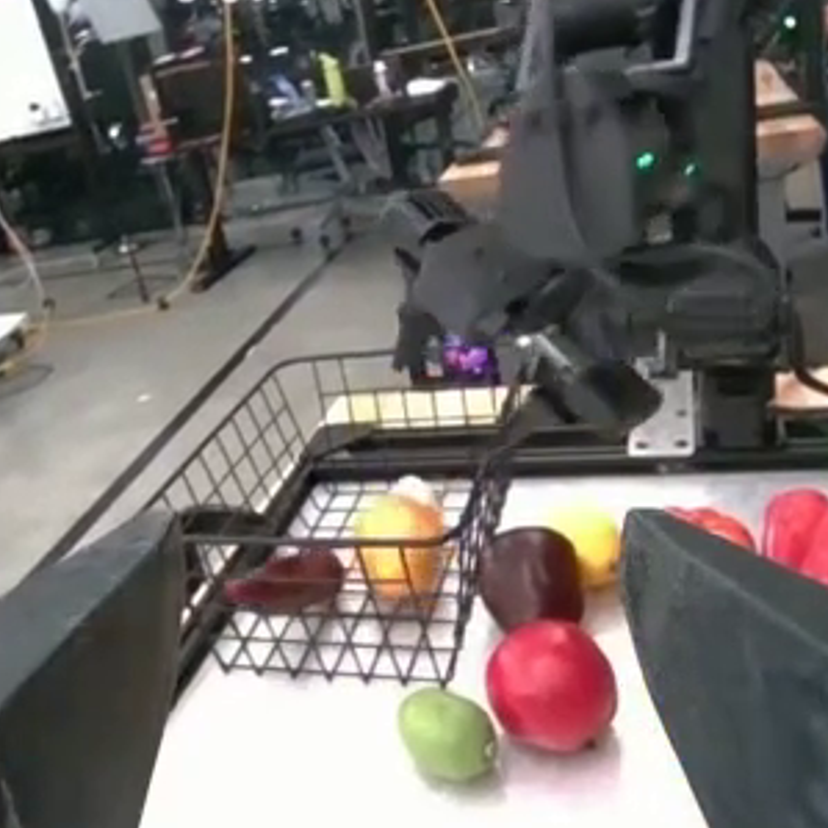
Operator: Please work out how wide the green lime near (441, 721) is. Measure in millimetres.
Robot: 49
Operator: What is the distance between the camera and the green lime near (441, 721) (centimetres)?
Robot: 47.5
